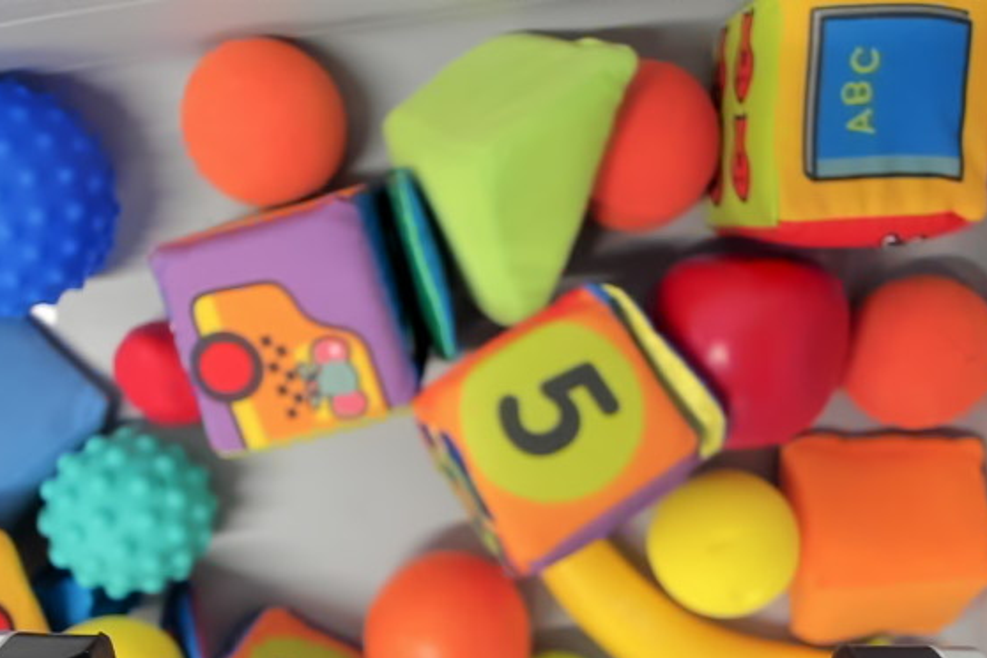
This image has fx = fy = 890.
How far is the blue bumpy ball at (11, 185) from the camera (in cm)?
31.1
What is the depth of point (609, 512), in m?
0.304
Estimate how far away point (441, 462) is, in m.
0.348
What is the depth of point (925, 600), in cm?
38.7
